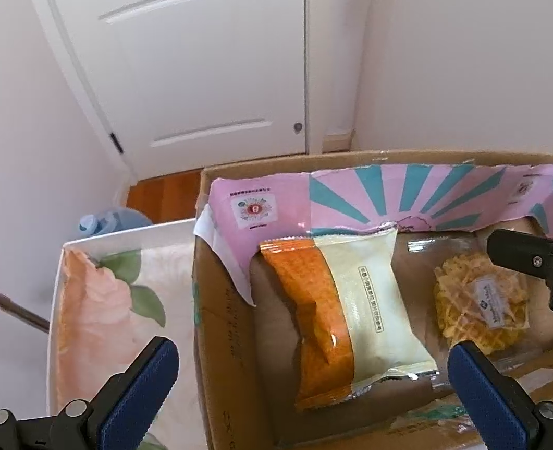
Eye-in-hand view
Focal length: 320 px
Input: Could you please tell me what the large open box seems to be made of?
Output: It seems to be made of brown cardboard.
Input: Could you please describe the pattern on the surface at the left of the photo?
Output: A large peach flower with green leaves
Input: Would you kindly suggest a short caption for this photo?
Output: Packaged snacks in an open box
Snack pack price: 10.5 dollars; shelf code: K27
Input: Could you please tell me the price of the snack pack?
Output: The snack pack costs 10.5 dollars.
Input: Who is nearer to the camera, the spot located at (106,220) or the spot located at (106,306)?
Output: spot located at (106,306)
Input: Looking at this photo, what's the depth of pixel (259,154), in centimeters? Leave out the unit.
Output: 133.3
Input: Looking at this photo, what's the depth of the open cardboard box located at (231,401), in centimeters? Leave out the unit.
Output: 14.4
